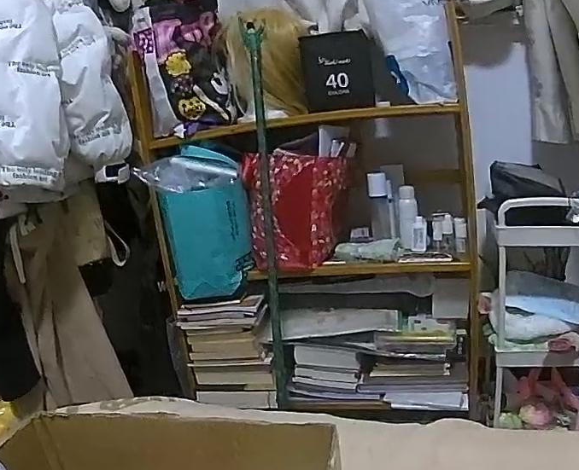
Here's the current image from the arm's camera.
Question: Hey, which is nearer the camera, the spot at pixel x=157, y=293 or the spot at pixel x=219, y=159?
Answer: The spot at pixel x=219, y=159

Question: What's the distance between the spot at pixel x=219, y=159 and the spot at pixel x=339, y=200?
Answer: ~27.1 centimeters

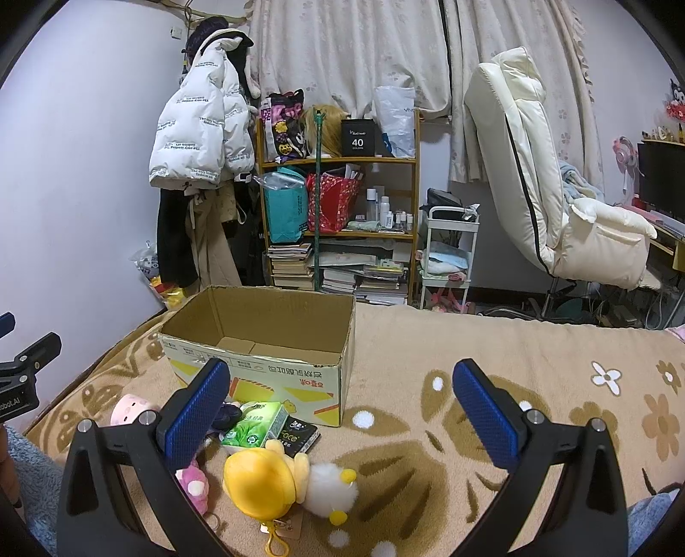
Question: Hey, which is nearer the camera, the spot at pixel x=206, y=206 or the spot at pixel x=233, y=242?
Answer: The spot at pixel x=206, y=206

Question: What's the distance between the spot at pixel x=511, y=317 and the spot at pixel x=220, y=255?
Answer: ~146.7 centimeters

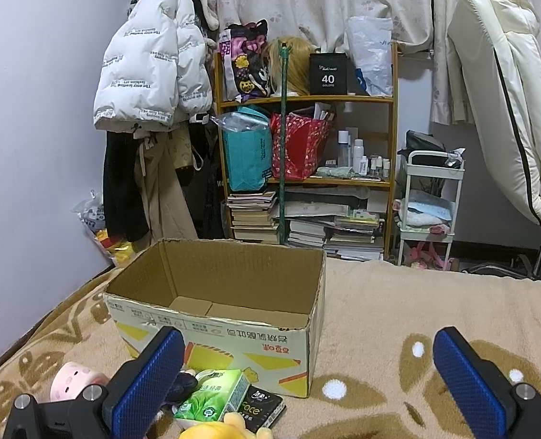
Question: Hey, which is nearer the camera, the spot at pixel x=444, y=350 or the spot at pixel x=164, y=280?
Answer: The spot at pixel x=444, y=350

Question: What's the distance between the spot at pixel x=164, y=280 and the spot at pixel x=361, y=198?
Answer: ~92.2 centimeters

